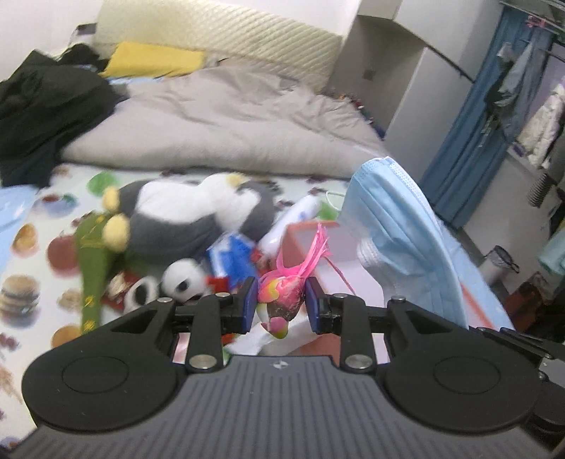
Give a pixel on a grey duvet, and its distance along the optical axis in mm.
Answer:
[219,126], 734 mm

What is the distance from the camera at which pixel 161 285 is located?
1.073 ft

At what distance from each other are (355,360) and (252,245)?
386 millimetres

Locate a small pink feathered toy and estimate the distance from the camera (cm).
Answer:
[283, 291], 14.6 cm

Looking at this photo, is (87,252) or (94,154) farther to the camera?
(94,154)

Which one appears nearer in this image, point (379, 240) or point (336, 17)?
point (379, 240)

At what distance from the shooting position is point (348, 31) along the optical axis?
64.61 inches

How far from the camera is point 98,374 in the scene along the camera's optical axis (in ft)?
0.148

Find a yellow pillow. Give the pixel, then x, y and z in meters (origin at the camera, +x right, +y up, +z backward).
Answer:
[152, 63], at (-0.798, 0.973, -1.272)

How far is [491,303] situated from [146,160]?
1.063m

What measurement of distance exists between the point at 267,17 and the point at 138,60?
0.931 metres

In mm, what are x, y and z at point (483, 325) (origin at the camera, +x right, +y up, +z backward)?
(384, -196, -362)

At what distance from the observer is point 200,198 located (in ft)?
1.431

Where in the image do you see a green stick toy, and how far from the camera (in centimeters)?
(91, 268), 32.6 centimeters

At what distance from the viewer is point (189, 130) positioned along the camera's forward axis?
2.245 feet

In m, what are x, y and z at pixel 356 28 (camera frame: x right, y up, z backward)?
(0.595, 1.536, -1.620)

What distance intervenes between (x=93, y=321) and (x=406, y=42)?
7.709ft

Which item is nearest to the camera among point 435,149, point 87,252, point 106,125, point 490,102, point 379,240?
point 379,240

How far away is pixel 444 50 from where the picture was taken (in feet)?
4.592

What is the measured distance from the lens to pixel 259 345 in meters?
0.328

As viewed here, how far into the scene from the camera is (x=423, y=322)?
3.22 inches
